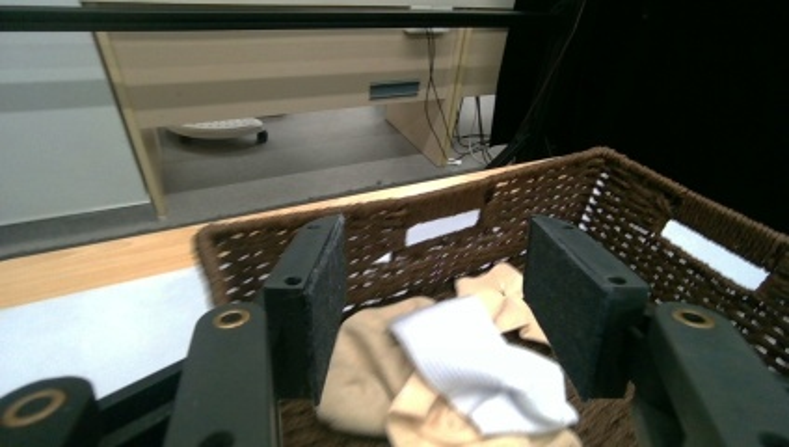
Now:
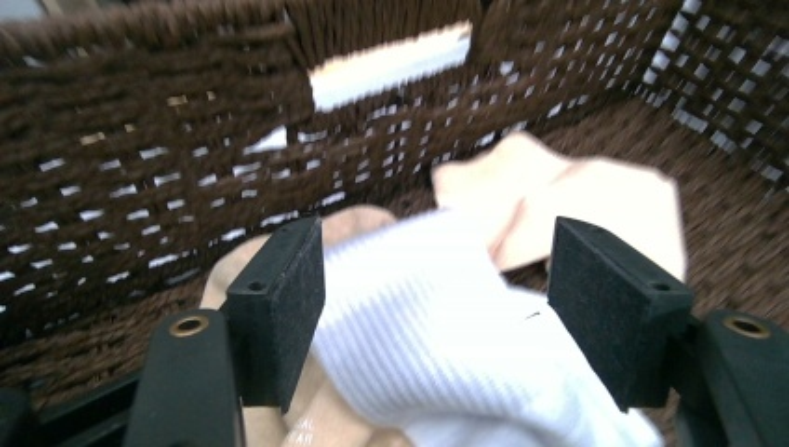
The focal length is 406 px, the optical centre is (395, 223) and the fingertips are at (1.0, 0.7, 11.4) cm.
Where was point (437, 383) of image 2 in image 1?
[466, 370]
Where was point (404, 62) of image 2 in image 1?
[447, 225]
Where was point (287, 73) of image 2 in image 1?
[399, 229]
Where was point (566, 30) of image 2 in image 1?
[526, 212]
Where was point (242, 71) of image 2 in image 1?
[381, 228]
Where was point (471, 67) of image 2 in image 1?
[478, 228]
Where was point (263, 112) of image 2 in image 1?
[383, 245]
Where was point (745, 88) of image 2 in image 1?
[624, 245]
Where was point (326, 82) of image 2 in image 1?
[412, 234]
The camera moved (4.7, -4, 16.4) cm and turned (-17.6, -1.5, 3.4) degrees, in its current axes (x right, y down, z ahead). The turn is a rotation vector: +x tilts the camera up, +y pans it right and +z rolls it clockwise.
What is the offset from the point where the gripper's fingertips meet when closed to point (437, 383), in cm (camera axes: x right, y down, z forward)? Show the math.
In image 1: (466, 370)
Lens distortion: small
With the camera's turn undone = (466, 370) rotated by (17.6, 1.5, -3.4) degrees = (477, 235)
Shift in y = 235 - 383 = -148 px
Pixels from centre = 235 - 223 = 12 px
Depth = (focal length * move down - pixels from centre * move ahead) / shift = (406 * (-4) - 12 * 16.4) / (-148) = (-1624 - 196.8) / (-148) = -1820.8 / (-148) = 12.3 cm
Right of the camera = (x - centre x) * depth / focal length = (437 - 395) * 12.3 / 406 = 1.3 cm
Down from the camera = (y - centre y) * depth / focal length = (383 - 223) * 12.3 / 406 = 4.8 cm
Offset = (right, down, depth) - fingertips = (1.3, 4.8, 12.3) - (1.0, 0.7, 11.4) = (0.3, 4.1, 0.9) cm
Between the fingers? no
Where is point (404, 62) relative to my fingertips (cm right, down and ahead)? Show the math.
In image 1: (447, 225)
Lens distortion: small
With the camera's turn undone = (447, 225) rotated by (17.6, 1.5, -3.4) degrees = (457, 93)
Shift in x = 457 - 404 = 53 px
Pixels from centre = 457 - 395 = 62 px
Depth = (focal length * move right - pixels from centre * move ahead) / shift = (406 * 4.7 - 62 * 16.4) / 53 = (1908.2 - 1016.8) / 53 = 891.4 / 53 = 16.8 cm
Right of the camera = (x - centre x) * depth / focal length = (404 - 395) * 16.8 / 406 = 0.4 cm
Down from the camera = (y - centre y) * depth / focal length = (62 - 223) * 16.8 / 406 = -6.7 cm
Offset = (right, down, depth) - fingertips = (0.4, -6.7, 16.8) - (1.0, 0.7, 11.4) = (-0.6, -7.4, 5.4) cm
Between the fingers? no
